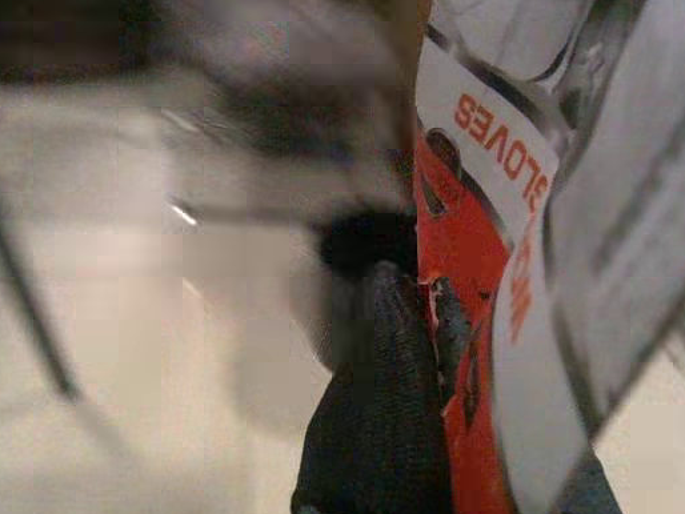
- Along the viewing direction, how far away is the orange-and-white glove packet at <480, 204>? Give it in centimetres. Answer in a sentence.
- From the viewpoint of this photo, the orange-and-white glove packet at <480, 204> is 7.7 cm away.
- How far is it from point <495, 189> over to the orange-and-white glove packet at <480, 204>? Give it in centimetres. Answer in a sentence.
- The estimated distance from the orange-and-white glove packet at <480, 204> to point <495, 189> is 0.3 cm.
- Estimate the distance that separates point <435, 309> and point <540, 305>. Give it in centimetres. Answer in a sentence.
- The distance from point <435, 309> to point <540, 305> is 2.4 cm.
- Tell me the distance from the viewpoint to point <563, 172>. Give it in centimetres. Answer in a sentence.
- Point <563, 172> lies at roughly 5.4 cm from the camera.
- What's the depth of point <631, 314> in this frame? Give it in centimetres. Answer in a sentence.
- The camera's distance to point <631, 314> comes out to 4.3 cm.
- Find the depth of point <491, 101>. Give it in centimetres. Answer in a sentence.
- The picture puts point <491, 101> at a depth of 7.9 cm.
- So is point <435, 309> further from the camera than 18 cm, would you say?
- no
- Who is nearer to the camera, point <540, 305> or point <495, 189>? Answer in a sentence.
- In the comparison between point <540, 305> and point <495, 189>, the closer to the camera is point <540, 305>.
